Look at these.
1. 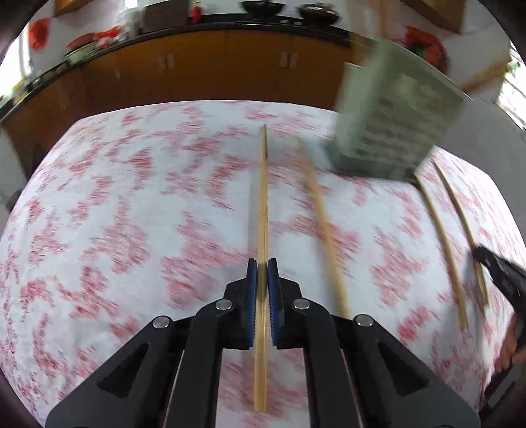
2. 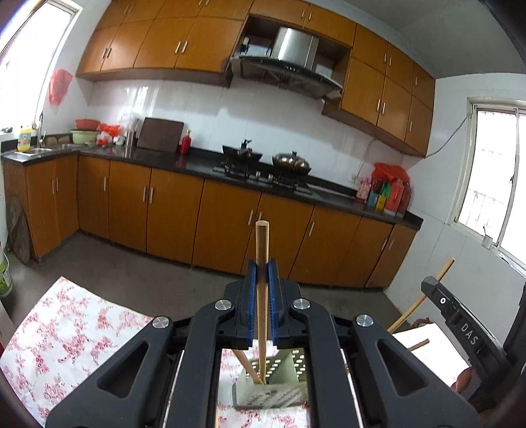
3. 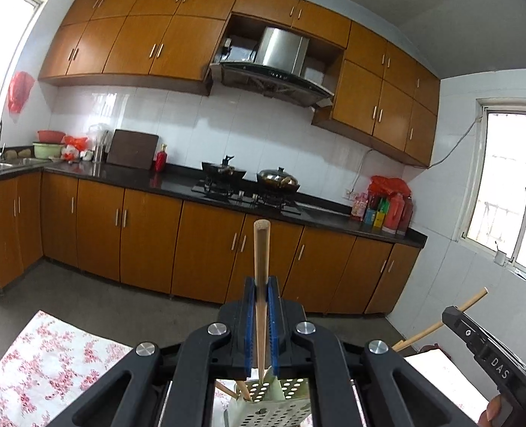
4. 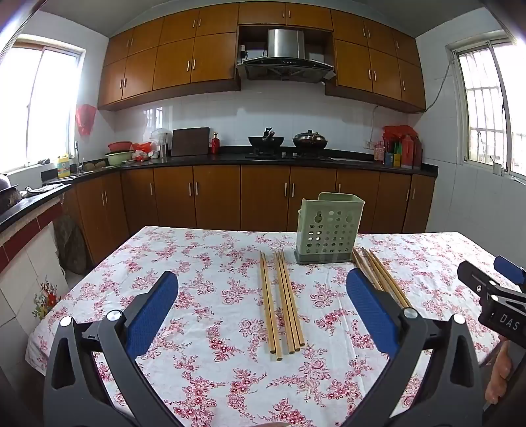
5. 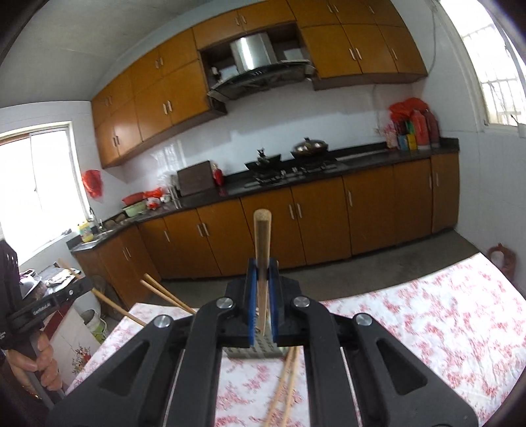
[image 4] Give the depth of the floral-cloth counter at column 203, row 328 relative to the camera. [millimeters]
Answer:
238 millimetres
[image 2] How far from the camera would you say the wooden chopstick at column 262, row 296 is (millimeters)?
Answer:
112 millimetres
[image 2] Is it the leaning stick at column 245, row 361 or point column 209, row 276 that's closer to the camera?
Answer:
the leaning stick at column 245, row 361
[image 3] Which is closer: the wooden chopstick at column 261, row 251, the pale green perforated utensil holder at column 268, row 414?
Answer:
the wooden chopstick
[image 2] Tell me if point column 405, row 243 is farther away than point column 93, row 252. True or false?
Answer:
true
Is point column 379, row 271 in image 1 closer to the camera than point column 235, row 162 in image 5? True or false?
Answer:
true
